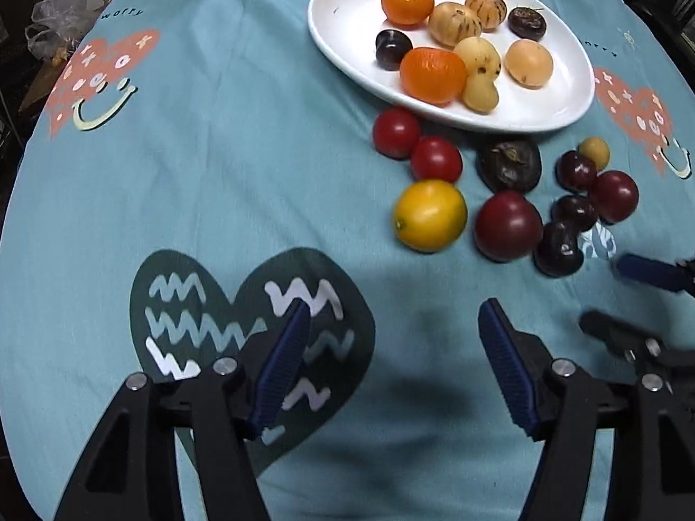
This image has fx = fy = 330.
Were the dark round fruit at pixel [526, 23] exchanged with an item placed at the very middle of the picture, in which direction, left or right, would the item be carried? -> Right.
If a gradient fades the image to black at its bottom edge, which of the big dark fruit at pixel [509, 165] or the dark round fruit at pixel [526, 23] would be dimmed more? -> The big dark fruit.
Would the NumPy slice img[:, img.shape[1] // 2:] include the big dark fruit at pixel [509, 165]? -> Yes.
Would the centre of the photo get closer to the dark round fruit at pixel [526, 23] if the dark round fruit at pixel [526, 23] were nudged slightly leftward? -> Yes.
